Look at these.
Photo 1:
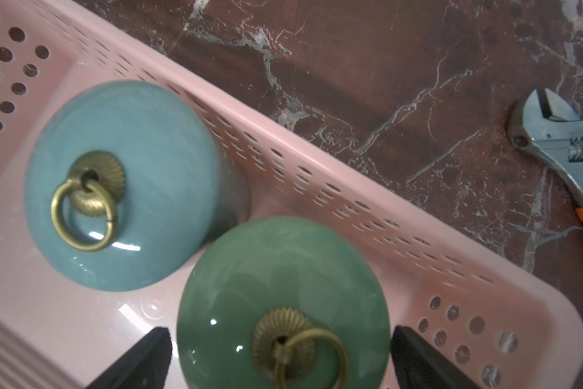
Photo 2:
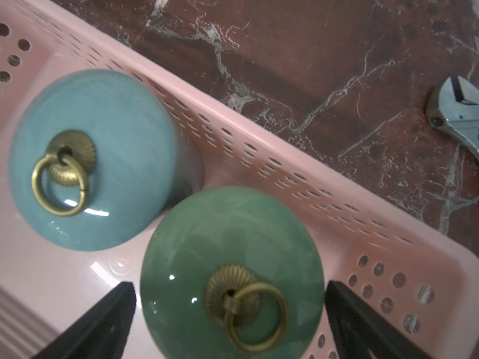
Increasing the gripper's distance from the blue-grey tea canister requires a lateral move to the right.
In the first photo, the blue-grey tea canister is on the left.
